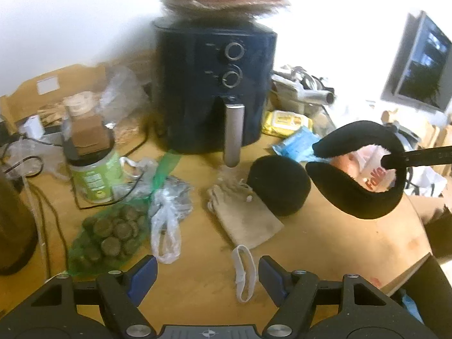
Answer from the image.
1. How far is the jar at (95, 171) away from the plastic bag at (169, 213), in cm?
14.1 cm
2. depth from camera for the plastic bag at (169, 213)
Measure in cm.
38.2 cm
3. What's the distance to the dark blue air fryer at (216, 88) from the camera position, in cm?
37.5 cm
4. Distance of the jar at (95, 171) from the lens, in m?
0.354 m
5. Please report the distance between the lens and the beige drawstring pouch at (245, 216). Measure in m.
0.393 m
